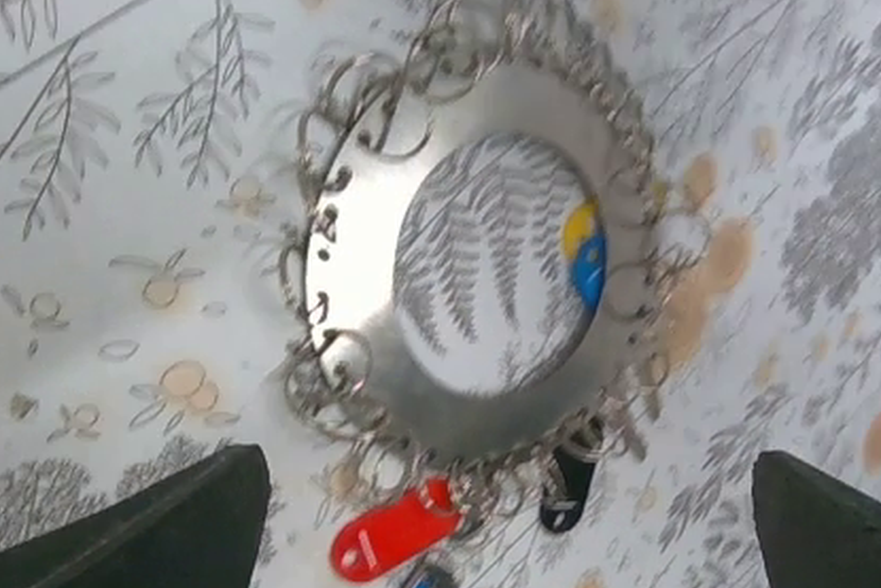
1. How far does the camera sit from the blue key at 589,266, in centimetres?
29.7 centimetres
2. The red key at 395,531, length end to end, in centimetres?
4.3 centimetres
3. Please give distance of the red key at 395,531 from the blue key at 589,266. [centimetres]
11.4 centimetres
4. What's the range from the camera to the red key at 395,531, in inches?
10.6 inches
